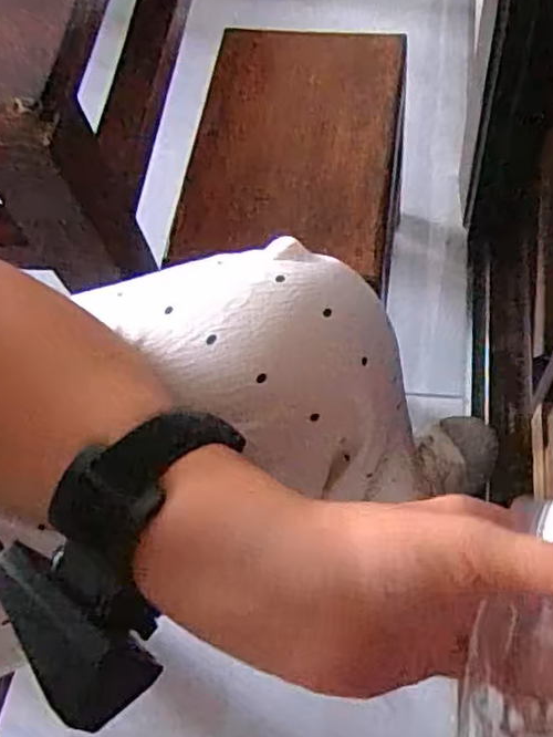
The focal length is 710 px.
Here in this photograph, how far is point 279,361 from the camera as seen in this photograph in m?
0.305

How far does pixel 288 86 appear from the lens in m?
0.698

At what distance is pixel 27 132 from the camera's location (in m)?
0.383

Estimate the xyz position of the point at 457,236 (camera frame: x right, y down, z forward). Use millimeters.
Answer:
(235, -169, 888)

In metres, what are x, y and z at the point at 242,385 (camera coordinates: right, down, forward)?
(-0.012, 0.007, 0.303)

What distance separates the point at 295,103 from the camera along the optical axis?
0.689 metres

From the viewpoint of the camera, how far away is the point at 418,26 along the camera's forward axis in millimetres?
1067

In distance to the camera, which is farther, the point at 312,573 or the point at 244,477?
the point at 244,477

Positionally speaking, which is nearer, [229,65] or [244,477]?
[244,477]

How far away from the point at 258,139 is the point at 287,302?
452mm

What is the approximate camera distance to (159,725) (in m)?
0.699

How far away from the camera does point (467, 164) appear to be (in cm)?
83.1

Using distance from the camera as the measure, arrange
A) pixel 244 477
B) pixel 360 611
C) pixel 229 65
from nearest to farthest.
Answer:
pixel 360 611 → pixel 244 477 → pixel 229 65

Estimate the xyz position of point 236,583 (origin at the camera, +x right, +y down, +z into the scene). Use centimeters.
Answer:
(-1.1, 6.5, 22.0)

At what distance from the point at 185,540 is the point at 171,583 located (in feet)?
0.054

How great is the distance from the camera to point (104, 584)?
0.255 meters

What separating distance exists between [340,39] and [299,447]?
0.509 m

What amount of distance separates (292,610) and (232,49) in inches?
25.09

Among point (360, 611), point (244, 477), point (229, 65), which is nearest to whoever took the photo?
point (360, 611)

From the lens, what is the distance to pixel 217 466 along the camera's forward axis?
0.803ft

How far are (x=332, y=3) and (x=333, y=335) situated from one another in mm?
1010

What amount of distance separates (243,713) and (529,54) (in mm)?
692
